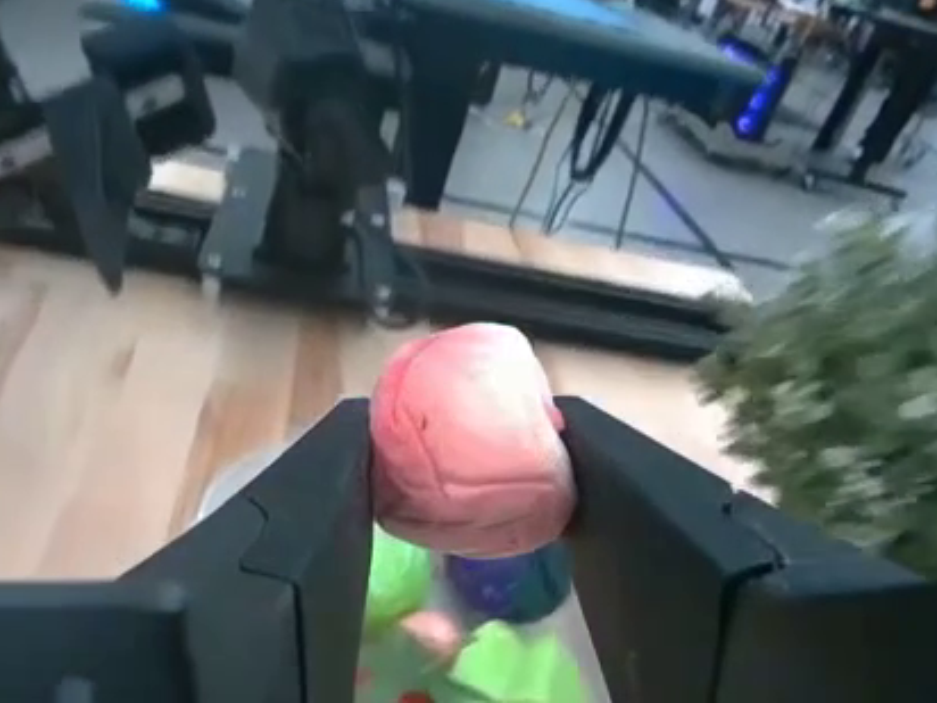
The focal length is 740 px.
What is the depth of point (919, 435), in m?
0.213
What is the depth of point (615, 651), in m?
0.082
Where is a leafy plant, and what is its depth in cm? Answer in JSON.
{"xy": [913, 381], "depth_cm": 21.3}
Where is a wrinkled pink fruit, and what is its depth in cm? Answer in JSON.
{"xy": [471, 462], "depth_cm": 9.2}
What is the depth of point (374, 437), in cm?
9.7
